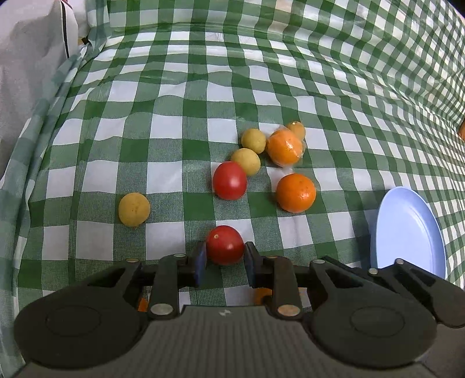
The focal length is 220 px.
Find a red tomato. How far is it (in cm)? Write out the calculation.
Position in the image: (230, 179)
Edges: (229, 161), (229, 199)
Apparent size = 199 - 161 = 38 px
Actual size ~ 3.4 cm
Distance = focal length * actual size / apparent size = 220 * 3.4 / 38 = 19.7 cm
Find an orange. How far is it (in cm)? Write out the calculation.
Position in the image: (296, 192)
Edges: (296, 173), (296, 212)
Apparent size = 212 - 173 = 39 px
Actual size ~ 3.7 cm
Distance = focal length * actual size / apparent size = 220 * 3.7 / 39 = 20.9 cm
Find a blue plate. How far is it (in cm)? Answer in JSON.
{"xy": [407, 233], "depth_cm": 22.6}
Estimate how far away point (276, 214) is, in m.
0.204
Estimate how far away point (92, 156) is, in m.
0.178
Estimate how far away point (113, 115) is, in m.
0.202
